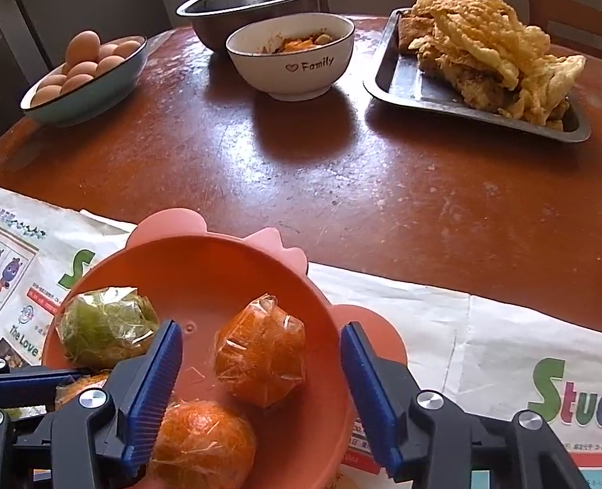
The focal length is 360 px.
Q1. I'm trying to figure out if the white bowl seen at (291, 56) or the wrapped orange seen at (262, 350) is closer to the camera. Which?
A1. the wrapped orange

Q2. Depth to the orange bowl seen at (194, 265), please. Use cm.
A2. Somewhere near 18.4 centimeters.

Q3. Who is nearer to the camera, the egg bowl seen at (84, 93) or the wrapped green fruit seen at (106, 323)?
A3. The wrapped green fruit is closest.

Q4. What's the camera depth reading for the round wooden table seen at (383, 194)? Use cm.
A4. The depth is 22.4 centimeters.

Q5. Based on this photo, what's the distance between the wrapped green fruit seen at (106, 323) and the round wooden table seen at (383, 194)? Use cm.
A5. I'd say 17.4 centimeters.

